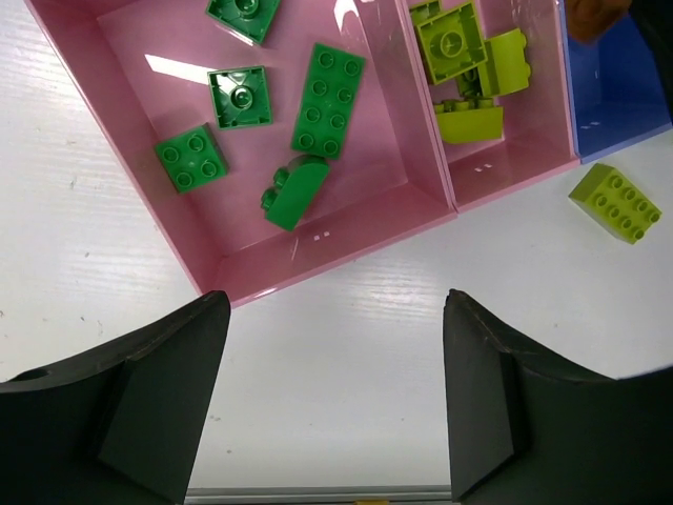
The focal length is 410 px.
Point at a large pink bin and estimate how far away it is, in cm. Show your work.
Position in the image: (139, 57)
Opposite edges: (116, 152), (572, 152)
Size in the image = 572 - 116 = 456 px
Actual size ≈ 23.9 cm
Distance from the camera = focal length * actual size / size in the image = 410 * 23.9 / 456 = 21.5 cm
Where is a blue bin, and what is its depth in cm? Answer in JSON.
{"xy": [617, 102], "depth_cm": 27.6}
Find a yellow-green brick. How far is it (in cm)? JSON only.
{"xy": [606, 195], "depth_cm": 29.9}
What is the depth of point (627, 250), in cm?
34.5
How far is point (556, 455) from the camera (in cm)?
6.2
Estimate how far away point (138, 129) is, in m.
0.23
